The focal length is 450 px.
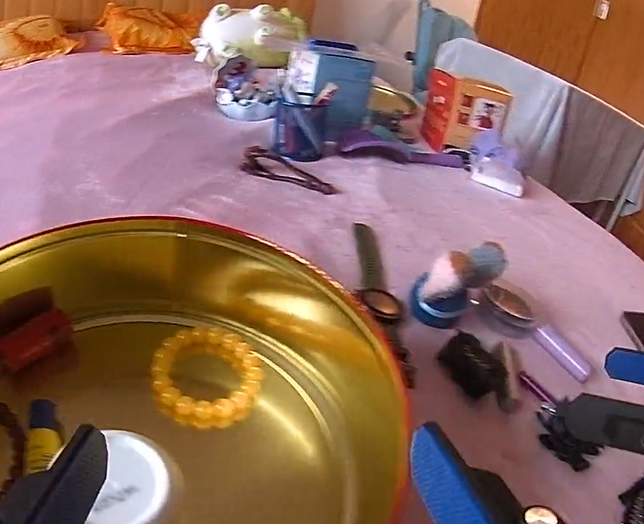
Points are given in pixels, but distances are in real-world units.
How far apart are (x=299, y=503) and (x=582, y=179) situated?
5.010 ft

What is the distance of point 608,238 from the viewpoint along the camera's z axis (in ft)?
2.373

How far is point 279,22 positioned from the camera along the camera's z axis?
116.8cm

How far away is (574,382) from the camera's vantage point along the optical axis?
382mm

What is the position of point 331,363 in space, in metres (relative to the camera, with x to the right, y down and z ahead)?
(0.007, 0.064, 0.276)

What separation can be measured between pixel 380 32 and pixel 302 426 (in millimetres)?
2213

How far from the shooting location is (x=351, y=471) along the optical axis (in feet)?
0.787

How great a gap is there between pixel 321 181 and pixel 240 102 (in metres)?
0.346

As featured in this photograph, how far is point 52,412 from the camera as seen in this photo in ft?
0.673

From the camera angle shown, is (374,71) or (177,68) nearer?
(374,71)

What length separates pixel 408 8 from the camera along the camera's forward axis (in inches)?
79.02

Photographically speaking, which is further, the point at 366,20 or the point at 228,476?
the point at 366,20

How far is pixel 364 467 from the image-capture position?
0.232 meters

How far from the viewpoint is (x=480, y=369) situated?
32.4 cm

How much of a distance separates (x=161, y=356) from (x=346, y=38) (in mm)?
2059

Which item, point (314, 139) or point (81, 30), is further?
point (81, 30)

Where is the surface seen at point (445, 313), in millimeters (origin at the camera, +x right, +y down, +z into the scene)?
(113, 45, 395)

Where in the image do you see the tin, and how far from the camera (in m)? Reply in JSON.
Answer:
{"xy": [378, 332], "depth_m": 0.227}
